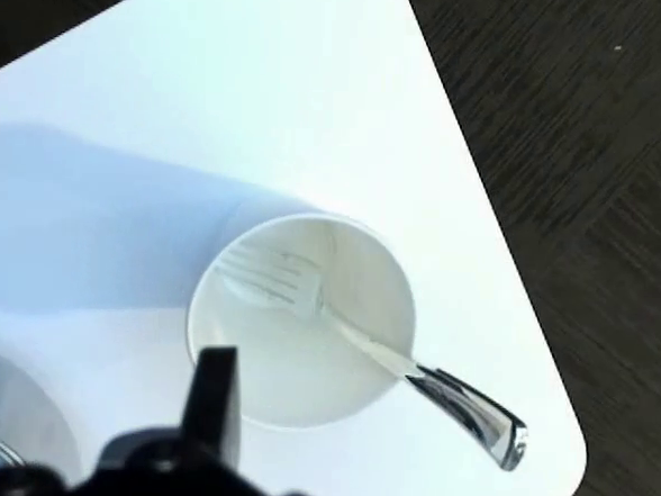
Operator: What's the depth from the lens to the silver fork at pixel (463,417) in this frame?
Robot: 459 mm.
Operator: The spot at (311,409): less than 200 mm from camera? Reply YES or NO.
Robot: NO.
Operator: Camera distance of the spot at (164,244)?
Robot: 412 mm.
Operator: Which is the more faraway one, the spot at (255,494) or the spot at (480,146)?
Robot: The spot at (480,146).
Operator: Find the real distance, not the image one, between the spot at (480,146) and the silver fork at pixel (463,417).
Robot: 807 mm.
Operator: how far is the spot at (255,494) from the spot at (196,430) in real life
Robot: 23 mm.
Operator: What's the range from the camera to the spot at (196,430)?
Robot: 123 mm.
